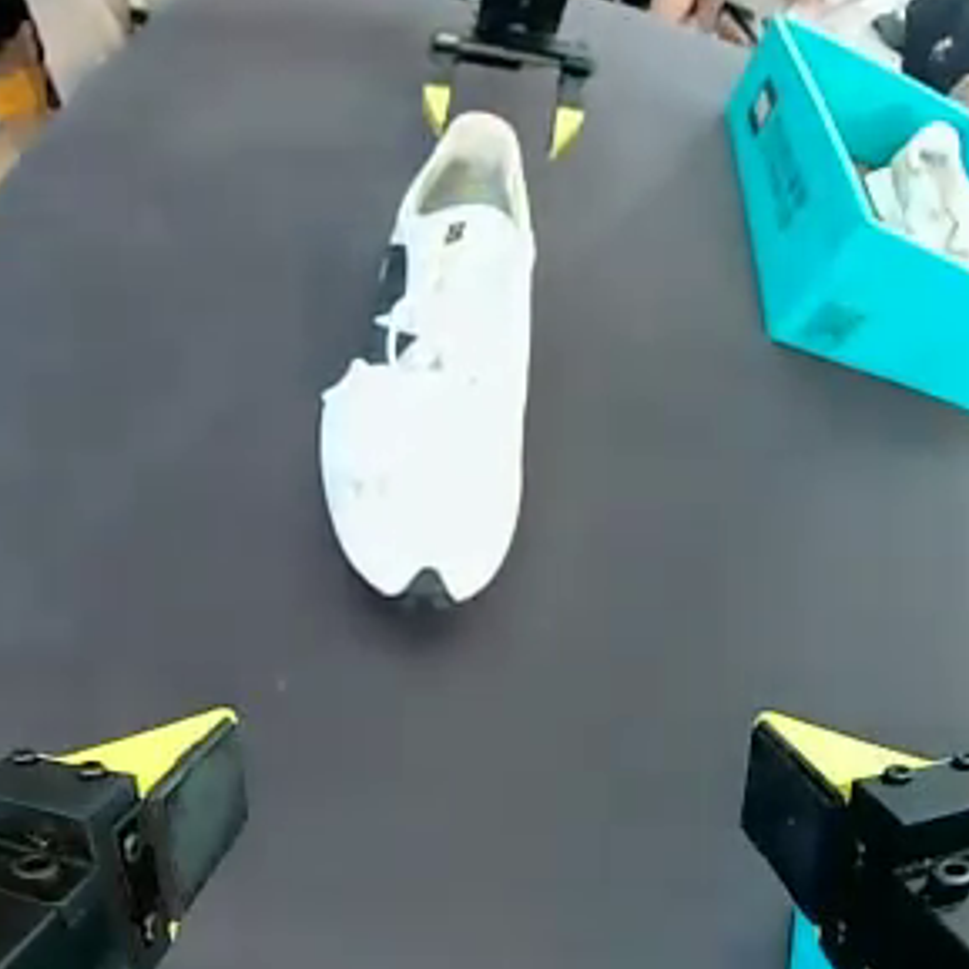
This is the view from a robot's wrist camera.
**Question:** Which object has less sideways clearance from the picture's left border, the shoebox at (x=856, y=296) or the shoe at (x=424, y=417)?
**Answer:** The shoe

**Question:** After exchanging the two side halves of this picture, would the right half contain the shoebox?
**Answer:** No

